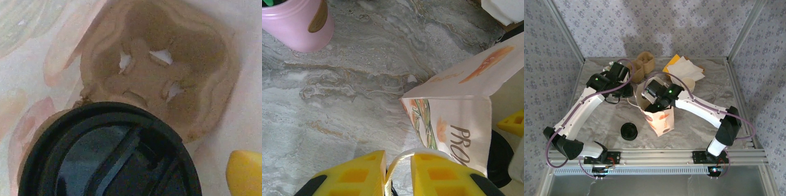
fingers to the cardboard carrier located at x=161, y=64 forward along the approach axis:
16 centimetres
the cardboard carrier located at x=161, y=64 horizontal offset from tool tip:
Right 6 centimetres
